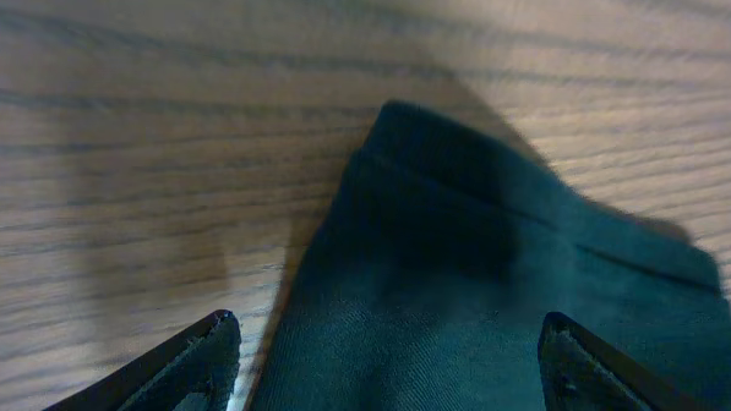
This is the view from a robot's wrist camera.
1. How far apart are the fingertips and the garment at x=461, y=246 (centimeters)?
~3.9 centimetres.
